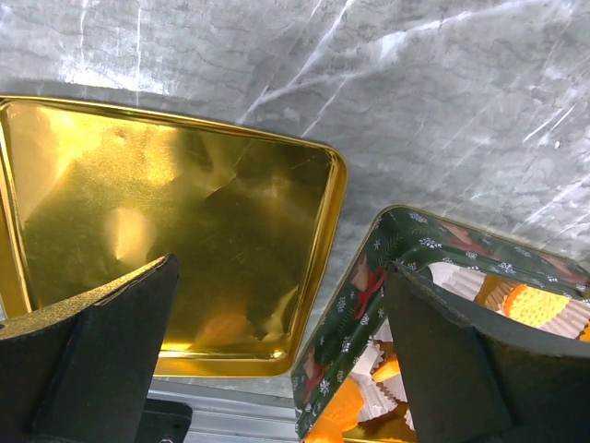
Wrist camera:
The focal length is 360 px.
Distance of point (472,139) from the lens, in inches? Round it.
8
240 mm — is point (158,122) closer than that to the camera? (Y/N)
Y.
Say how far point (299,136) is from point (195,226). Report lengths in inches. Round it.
3
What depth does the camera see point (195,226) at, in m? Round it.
0.21
